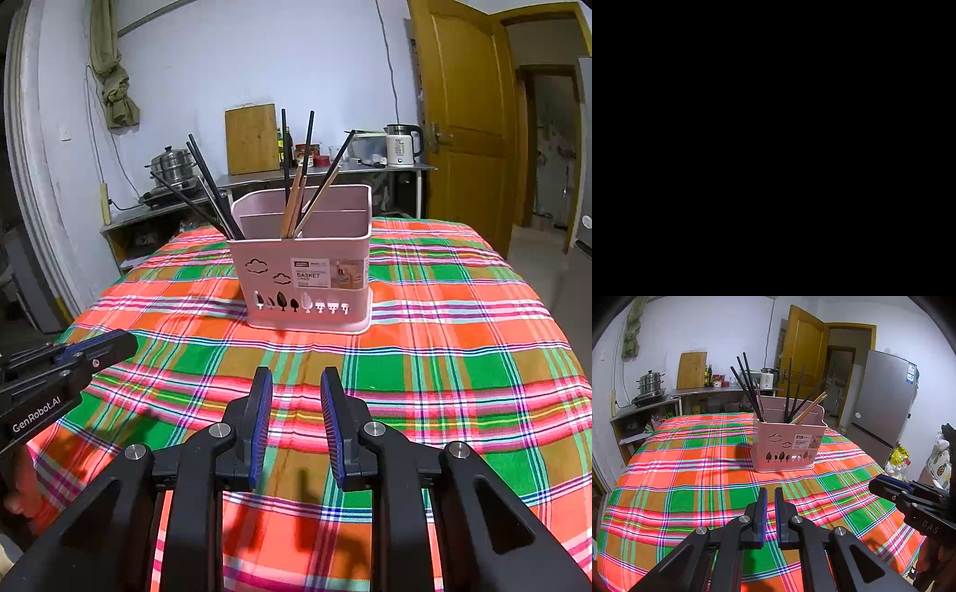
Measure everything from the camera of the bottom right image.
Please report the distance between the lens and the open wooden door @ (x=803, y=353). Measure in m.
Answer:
1.463m
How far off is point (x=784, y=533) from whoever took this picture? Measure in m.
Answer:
0.071m
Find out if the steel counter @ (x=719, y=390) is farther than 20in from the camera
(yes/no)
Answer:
Yes
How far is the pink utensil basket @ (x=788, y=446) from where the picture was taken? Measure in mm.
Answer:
277mm
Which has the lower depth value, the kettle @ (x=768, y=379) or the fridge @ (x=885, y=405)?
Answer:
The fridge
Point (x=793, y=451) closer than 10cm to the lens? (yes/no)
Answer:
No
